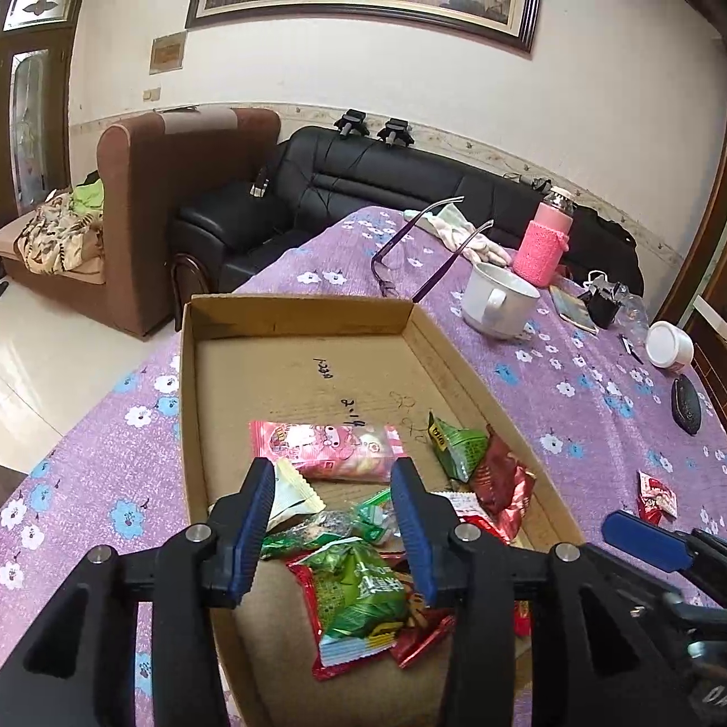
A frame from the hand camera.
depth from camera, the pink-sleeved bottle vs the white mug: farther
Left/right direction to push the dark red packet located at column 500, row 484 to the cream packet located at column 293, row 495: left.
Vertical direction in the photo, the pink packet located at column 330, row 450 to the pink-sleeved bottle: up.
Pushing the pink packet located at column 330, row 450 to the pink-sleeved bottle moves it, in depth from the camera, farther
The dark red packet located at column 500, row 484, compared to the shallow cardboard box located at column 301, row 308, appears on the right side in the image.
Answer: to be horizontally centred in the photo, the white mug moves left.
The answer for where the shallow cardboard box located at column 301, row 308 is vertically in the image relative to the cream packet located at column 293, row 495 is up.
